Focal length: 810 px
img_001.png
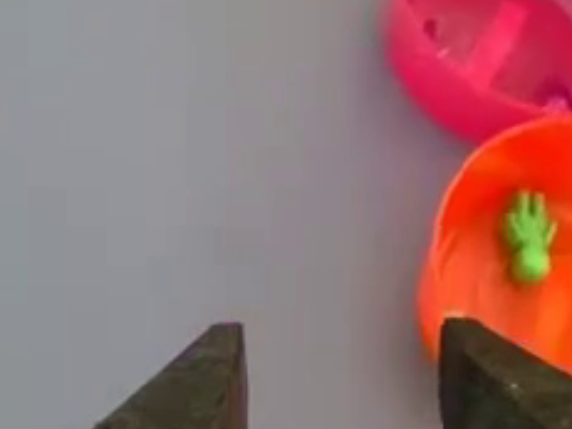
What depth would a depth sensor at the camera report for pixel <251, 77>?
31.8 centimetres
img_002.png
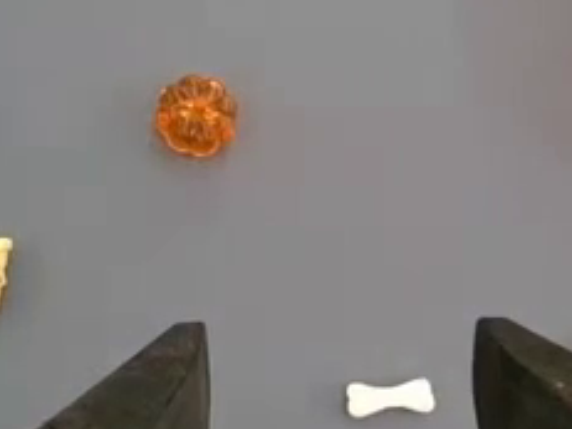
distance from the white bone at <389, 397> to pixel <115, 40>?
12.9 centimetres
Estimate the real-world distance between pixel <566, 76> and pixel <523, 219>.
5.6 centimetres
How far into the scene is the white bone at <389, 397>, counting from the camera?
22.2 centimetres
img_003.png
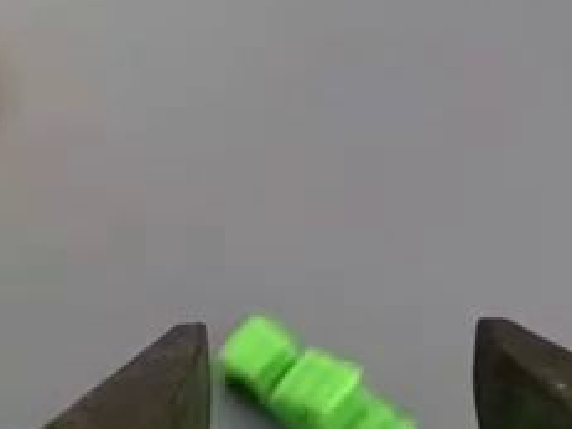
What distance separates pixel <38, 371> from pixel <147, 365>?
5.2 centimetres
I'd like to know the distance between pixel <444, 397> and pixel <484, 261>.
2.9 centimetres
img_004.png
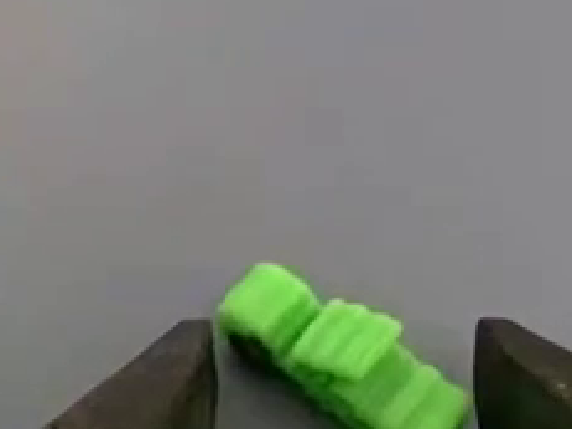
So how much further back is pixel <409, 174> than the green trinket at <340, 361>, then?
3.1 centimetres
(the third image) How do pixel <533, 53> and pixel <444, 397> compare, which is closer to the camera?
pixel <444, 397>
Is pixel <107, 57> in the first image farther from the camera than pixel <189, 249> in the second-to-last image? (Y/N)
Y
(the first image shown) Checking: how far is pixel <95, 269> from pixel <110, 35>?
9.7 centimetres
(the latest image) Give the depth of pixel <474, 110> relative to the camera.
13.3 centimetres
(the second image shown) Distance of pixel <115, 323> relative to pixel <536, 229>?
13.2 centimetres
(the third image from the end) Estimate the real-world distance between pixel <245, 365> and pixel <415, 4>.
13.1 centimetres
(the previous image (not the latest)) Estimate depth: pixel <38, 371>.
13.3 centimetres
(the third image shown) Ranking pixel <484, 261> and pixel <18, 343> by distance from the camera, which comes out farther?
pixel <484, 261>
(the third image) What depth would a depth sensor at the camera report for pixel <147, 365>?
8.9 centimetres
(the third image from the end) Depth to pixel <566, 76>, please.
27.3 centimetres
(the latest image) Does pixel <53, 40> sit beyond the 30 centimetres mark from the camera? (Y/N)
N
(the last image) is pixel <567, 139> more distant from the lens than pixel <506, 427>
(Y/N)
Y
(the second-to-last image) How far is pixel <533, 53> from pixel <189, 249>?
9.4 centimetres
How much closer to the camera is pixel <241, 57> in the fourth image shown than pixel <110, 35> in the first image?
18.3 centimetres
